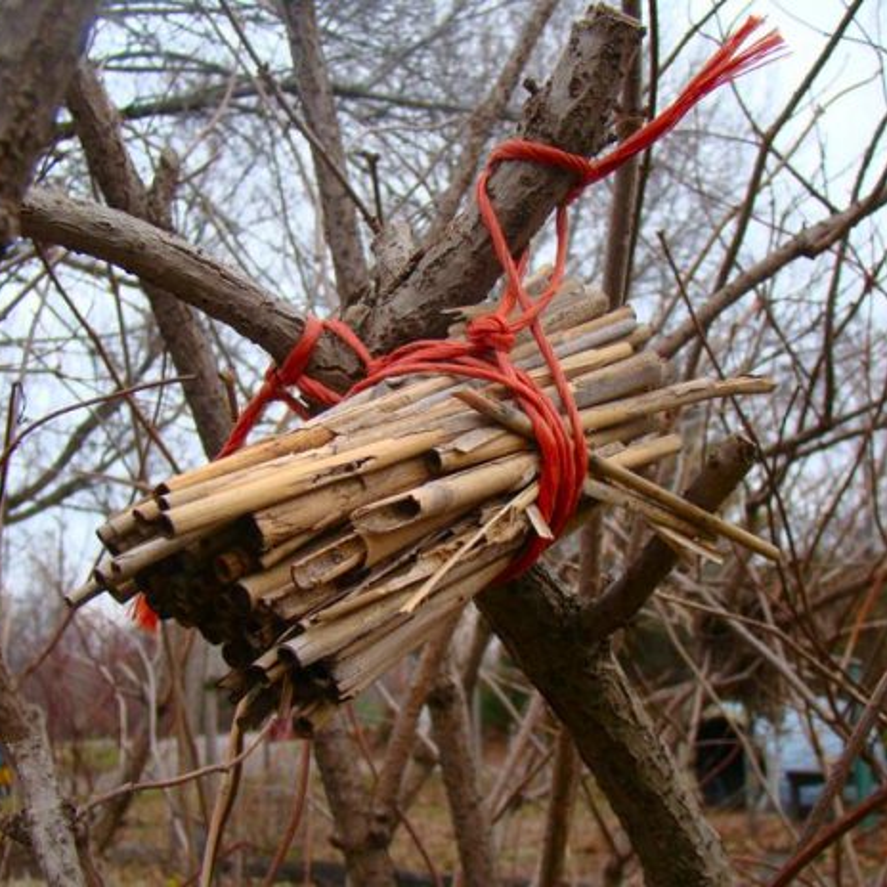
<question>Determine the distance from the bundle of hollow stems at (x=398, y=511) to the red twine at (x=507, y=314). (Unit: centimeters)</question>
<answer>9.5</answer>
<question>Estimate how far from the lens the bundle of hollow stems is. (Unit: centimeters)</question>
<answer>58.6</answer>
